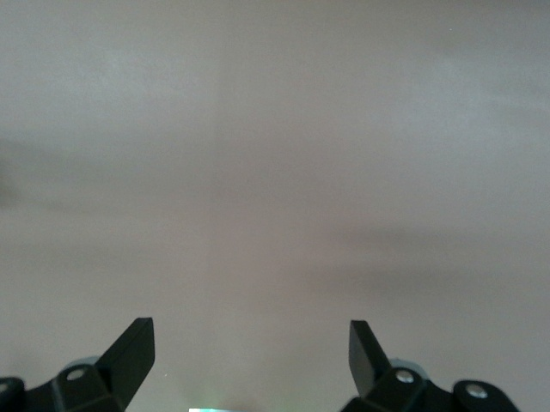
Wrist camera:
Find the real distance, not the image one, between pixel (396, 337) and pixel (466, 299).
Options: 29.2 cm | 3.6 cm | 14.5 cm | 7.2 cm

14.5 cm

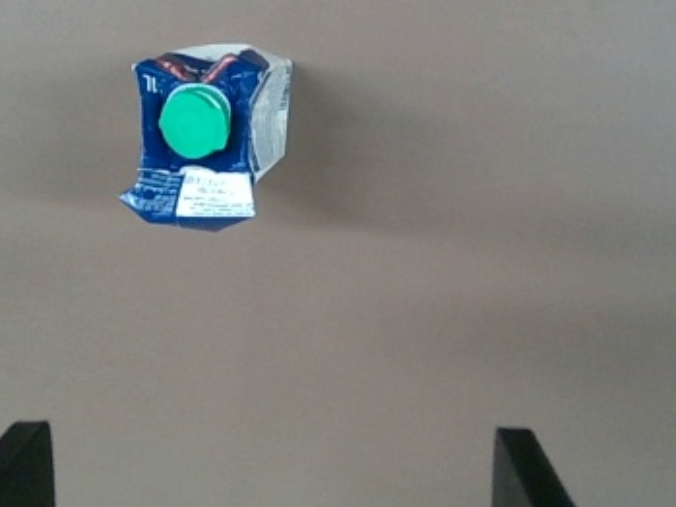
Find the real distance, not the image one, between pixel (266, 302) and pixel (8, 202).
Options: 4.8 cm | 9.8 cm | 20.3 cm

20.3 cm

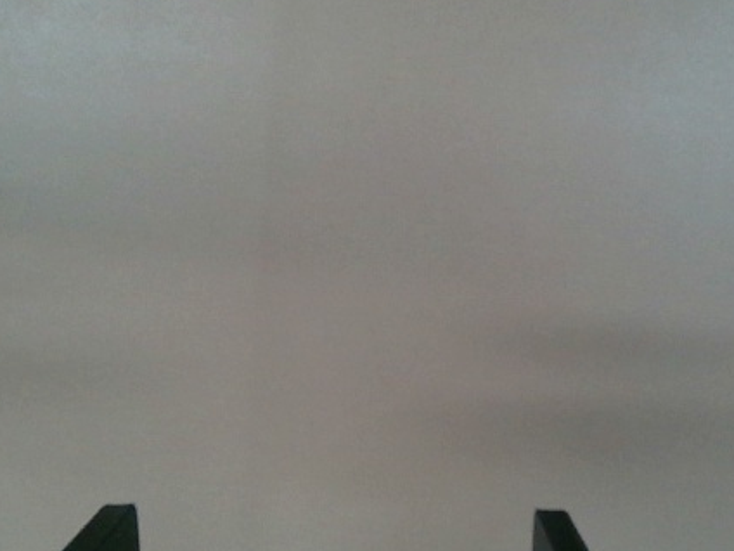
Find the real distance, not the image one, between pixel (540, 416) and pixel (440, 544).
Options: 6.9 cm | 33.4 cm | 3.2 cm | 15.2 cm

15.2 cm

